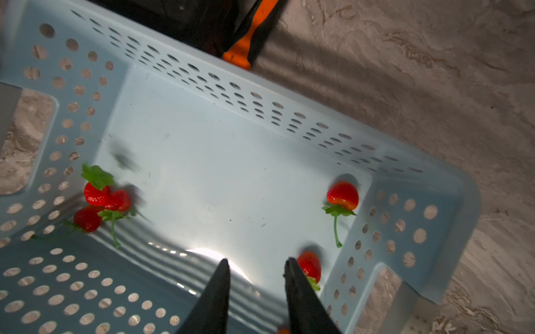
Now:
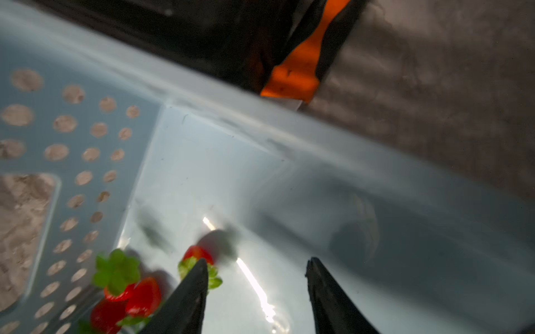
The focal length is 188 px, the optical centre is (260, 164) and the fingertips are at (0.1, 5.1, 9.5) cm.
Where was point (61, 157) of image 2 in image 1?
[61, 86]
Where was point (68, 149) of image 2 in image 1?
[65, 81]
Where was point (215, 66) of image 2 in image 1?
[187, 43]
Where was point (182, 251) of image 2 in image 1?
[146, 169]
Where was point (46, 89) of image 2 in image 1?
[56, 38]
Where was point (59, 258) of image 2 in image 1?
[52, 165]
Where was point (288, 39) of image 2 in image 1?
[232, 36]
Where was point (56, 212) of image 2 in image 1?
[54, 127]
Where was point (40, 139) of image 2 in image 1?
[50, 70]
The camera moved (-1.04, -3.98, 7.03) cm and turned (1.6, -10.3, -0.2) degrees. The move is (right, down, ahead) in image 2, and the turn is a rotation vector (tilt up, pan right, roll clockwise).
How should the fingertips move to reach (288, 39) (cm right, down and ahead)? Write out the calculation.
Match in image 1: (232, 36)
Lens distortion: small
Corrected for the turn = (232, 36) rotated by (-1.6, 10.3, 0.2) degrees = (267, 45)
Disparity in x = 267 - 288 = -21 px
Pixels from centre = 267 - 260 = 7 px
Depth = (focal length * move right - pixels from centre * move ahead) / disparity = (188 * (-1.04) - 7 * 7.03) / (-21) = (-195.52 - 49.21) / (-21) = -244.73 / (-21) = 11.7 cm
Right of the camera ~ 1.7 cm
Down from the camera ~ -7.3 cm
Offset = (right, down, depth) - fingertips = (1.7, -7.3, 11.7) - (0.1, 5.1, 9.5) = (1.6, -12.4, 2.2) cm
Would closing now pinch that exact spot? no
